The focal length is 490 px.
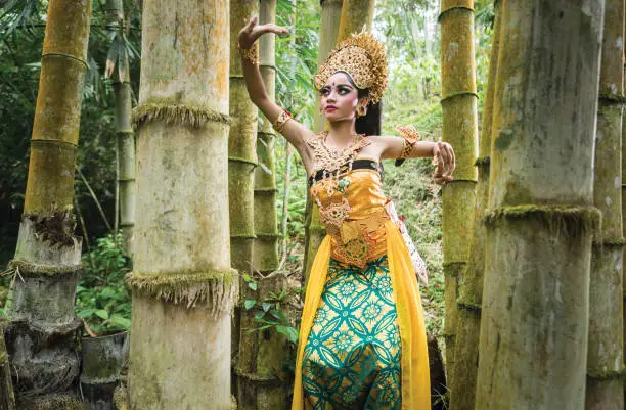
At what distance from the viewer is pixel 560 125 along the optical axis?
1.12 meters

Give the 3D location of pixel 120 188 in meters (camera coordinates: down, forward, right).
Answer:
(-0.19, 5.51, -2.19)

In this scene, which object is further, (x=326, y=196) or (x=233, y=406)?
(x=326, y=196)

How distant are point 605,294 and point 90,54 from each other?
555 cm

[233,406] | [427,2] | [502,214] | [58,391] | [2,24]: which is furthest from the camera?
[427,2]

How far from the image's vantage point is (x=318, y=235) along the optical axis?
2.62 m

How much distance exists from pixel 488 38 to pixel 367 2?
481 cm

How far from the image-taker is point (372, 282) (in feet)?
7.21

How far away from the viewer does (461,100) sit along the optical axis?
2.85 m

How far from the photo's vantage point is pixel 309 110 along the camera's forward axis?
5641 mm

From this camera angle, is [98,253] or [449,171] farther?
[98,253]

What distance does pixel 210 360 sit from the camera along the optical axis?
1.37m

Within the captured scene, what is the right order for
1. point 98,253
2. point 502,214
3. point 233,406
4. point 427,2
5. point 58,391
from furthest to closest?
point 98,253
point 427,2
point 58,391
point 233,406
point 502,214

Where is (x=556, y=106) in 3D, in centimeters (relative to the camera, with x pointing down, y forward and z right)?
(-23, 112, 56)

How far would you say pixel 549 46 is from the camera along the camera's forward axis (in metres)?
1.14

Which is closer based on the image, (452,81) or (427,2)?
(452,81)

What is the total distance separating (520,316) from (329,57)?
5.49ft

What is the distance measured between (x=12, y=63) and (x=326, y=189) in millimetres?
6655

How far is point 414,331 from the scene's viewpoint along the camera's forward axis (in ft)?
6.86

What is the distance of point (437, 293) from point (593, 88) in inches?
175

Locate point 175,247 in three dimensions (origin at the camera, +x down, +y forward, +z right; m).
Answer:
(0.12, 1.34, -0.38)

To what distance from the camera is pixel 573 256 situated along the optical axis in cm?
115

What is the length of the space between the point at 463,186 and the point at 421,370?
1.24 meters
